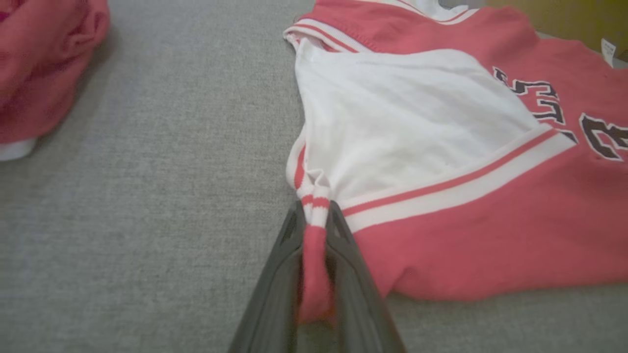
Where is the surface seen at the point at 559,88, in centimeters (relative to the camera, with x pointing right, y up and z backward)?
(19.9, 8.0, -18.4)

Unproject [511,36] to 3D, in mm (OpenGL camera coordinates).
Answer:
(169, 129, -195)

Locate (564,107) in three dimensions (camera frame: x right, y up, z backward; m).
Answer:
(0.187, 0.060, -0.169)

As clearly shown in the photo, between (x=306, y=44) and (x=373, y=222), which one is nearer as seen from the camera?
(x=373, y=222)

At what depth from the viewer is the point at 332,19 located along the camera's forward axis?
0.17 metres

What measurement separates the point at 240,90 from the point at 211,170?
0.06 meters

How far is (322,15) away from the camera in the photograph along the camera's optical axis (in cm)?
18.0

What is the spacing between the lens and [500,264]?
3.86 inches

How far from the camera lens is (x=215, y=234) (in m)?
0.09

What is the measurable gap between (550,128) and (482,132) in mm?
36

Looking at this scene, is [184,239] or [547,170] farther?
[547,170]

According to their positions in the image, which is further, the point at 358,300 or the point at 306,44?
the point at 306,44

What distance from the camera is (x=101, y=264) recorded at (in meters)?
0.08

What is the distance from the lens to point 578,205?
0.11 meters

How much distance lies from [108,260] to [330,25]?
0.612ft

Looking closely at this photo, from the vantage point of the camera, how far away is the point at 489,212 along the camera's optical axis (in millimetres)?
108

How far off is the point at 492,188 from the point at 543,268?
0.133ft

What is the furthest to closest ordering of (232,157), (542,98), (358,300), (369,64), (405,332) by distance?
(542,98), (369,64), (232,157), (405,332), (358,300)

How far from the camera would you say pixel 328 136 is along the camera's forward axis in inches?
4.53

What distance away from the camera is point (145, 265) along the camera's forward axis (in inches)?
3.36

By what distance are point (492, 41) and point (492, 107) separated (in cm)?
10.9

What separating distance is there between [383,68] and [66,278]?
6.83 inches

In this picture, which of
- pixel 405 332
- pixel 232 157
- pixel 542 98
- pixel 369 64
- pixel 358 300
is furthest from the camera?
pixel 542 98
